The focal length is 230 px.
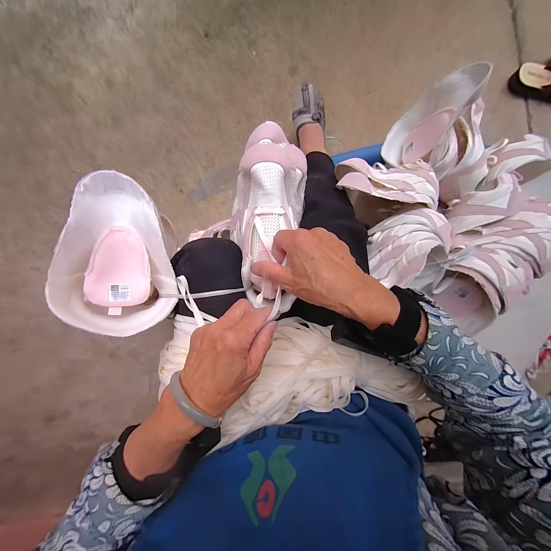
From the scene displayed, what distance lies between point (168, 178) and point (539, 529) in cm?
89.1

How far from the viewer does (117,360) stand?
2.459ft

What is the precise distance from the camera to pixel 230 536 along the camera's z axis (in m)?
0.20

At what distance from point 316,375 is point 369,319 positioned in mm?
130

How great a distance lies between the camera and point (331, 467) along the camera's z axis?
220 millimetres

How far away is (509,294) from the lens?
0.42 metres

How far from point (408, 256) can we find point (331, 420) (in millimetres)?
280

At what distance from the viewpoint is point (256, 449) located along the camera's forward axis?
0.857 ft

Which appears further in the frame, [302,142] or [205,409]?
[302,142]

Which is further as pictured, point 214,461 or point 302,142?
point 302,142

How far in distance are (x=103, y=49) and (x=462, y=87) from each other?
99.9 centimetres

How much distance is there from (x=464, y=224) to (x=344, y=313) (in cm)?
46.9

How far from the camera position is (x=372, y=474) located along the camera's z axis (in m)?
0.22

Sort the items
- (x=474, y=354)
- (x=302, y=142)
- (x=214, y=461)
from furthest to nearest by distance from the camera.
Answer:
(x=302, y=142) > (x=214, y=461) > (x=474, y=354)

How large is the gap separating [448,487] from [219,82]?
3.274 feet

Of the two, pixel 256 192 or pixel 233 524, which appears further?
pixel 256 192

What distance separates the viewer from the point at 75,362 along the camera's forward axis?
2.433ft

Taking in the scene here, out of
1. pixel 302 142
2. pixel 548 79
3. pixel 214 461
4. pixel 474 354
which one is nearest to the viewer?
pixel 474 354

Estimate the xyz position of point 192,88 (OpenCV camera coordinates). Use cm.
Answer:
(-25.3, -57.4, 71.0)

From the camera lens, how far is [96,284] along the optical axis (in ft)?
1.05

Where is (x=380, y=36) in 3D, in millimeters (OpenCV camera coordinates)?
(323, -737, 715)

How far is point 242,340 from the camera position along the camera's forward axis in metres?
0.22

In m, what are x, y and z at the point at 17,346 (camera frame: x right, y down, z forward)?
(-0.831, 0.229, 0.747)
